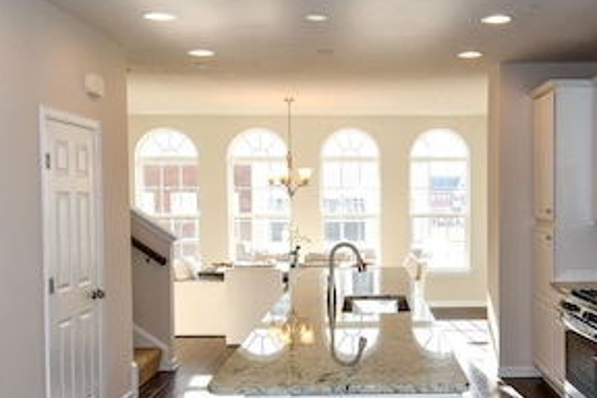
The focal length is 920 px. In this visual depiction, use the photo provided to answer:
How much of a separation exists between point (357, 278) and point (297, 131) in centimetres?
632

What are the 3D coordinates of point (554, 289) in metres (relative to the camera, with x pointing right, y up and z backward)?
(1.83, -0.64, -6.43)

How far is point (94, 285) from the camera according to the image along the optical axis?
19.4ft

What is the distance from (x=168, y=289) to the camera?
8556mm

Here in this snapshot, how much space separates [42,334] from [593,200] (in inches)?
157

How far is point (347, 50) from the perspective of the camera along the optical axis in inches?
276

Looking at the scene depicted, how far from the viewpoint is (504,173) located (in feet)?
24.6

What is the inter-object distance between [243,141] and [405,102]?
268 cm

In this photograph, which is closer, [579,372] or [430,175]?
[579,372]

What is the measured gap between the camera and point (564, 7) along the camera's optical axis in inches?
213

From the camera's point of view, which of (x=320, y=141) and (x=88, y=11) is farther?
(x=320, y=141)

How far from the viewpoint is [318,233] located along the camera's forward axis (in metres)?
12.7

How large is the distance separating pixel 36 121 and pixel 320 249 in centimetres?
781

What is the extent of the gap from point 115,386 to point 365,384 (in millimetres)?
3823

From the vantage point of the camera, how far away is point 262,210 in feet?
41.8

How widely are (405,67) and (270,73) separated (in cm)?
123

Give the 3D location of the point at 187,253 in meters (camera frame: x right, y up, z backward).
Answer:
(-1.51, -0.76, -12.70)

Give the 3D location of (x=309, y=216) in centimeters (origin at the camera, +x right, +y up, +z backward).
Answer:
(16, -25, -1272)

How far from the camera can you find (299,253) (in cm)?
1132

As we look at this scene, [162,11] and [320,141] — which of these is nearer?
[162,11]

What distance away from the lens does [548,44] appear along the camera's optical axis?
21.8 ft
